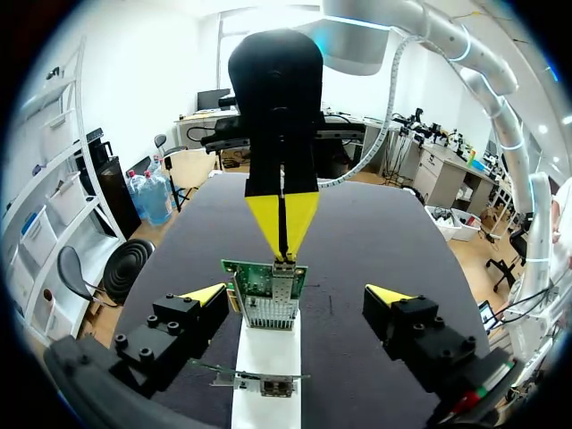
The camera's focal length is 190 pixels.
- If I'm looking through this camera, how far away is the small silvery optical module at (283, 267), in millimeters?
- 132 mm
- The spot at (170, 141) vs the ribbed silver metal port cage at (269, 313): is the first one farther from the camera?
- Yes
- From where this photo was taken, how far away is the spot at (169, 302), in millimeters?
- 65 mm
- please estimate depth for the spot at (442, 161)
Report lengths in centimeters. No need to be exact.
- 126 cm
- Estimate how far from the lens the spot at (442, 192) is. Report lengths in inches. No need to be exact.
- 57 in
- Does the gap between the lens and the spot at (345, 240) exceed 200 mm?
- Yes
